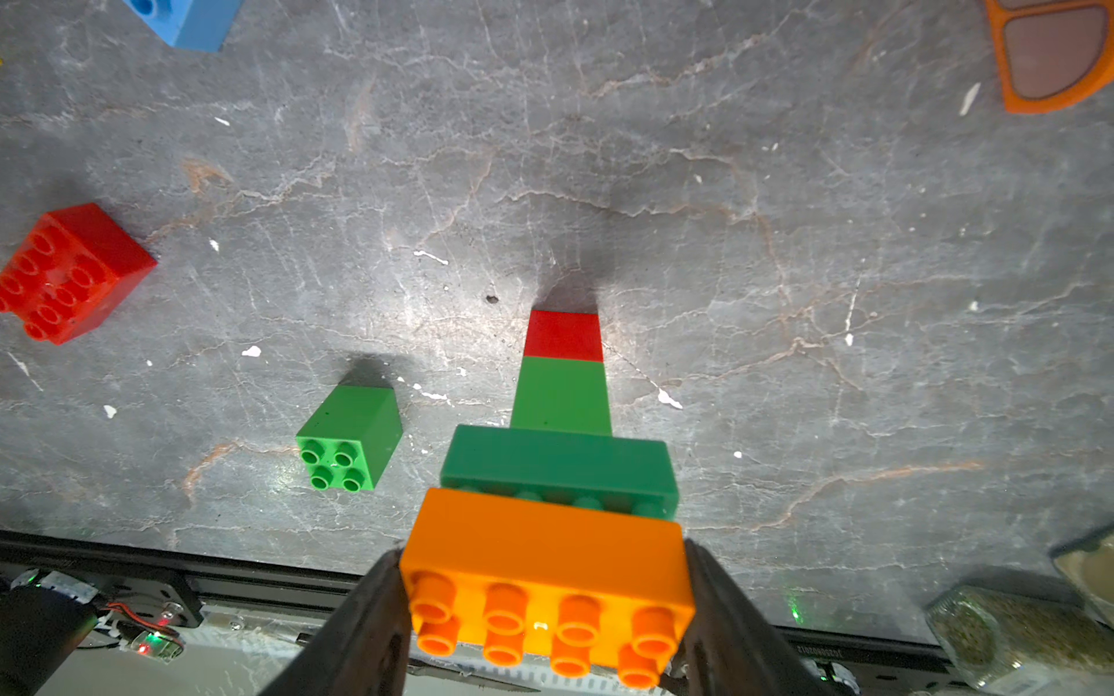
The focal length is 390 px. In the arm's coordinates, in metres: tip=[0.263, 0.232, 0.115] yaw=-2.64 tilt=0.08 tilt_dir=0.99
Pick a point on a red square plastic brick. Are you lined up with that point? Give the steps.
Red square plastic brick: pixel (563, 334)
Going straight down, the gripper lands at: (548, 569)
Gap right in the image ≈ 0.000 m
Gap up in the image ≈ 0.015 m
Image right, in the arm's axes = (cos(yaw), sin(yaw)) = (cos(-2.64), sin(-2.64)) = (-0.877, -0.481)
Image up, in the arm's axes = (-sin(yaw), cos(yaw)) = (0.481, -0.877)
Move = gap right × image right + gap up × image up = 0.000 × (-0.877, -0.481) + 0.015 × (0.481, -0.877) = (0.007, -0.013) m
Target = tip + move = (0.263, 0.232) + (0.007, -0.013) = (0.270, 0.219) m
Distance to move = √(0.007² + (-0.013)²) = 0.015 m
Lined up (within 0.02 m)? 0.015 < 0.02, so yes
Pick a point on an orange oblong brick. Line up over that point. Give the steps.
Orange oblong brick: pixel (574, 557)
Going straight down, the gripper lands at: (548, 569)
Gap right in the image ≈ 0.007 m
Gap up in the image ≈ 0.010 m
Image right, in the arm's axes = (cos(yaw), sin(yaw)) = (cos(-2.64), sin(-2.64)) = (-0.877, -0.481)
Image up, in the arm's axes = (-sin(yaw), cos(yaw)) = (0.481, -0.877)
Move = gap right × image right + gap up × image up = 0.007 × (-0.877, -0.481) + 0.010 × (0.481, -0.877) = (-0.001, -0.012) m
Target = tip + move = (0.263, 0.232) + (-0.001, -0.012) = (0.262, 0.220) m
Distance to move = √((-0.001)² + (-0.012)²) = 0.012 m
Lined up to begin with (within 0.02 m)? 0.012 < 0.02, so yes
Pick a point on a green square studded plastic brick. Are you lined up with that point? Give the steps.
Green square studded plastic brick: pixel (350, 436)
Going straight down, the gripper lands at: (548, 569)
Gap right in the image ≈ -0.097 m
Gap up in the image ≈ -0.031 m, ignoring height (the point only appears above the landing spot because of the viewpoint)
Image right, in the arm's axes = (cos(yaw), sin(yaw)) = (cos(-2.64), sin(-2.64)) = (-0.877, -0.481)
Image up, in the arm's axes = (-sin(yaw), cos(yaw)) = (0.481, -0.877)
Move = gap right × image right + gap up × image up = -0.097 × (-0.877, -0.481) + (-0.031) × (0.481, -0.877) = (0.070, 0.074) m
Target = tip + move = (0.263, 0.232) + (0.070, 0.074) = (0.333, 0.306) m
Distance to move = √(0.070² + 0.074²) = 0.102 m
Lined up (within 0.02 m)? 0.102 ≥ 0.02, so no
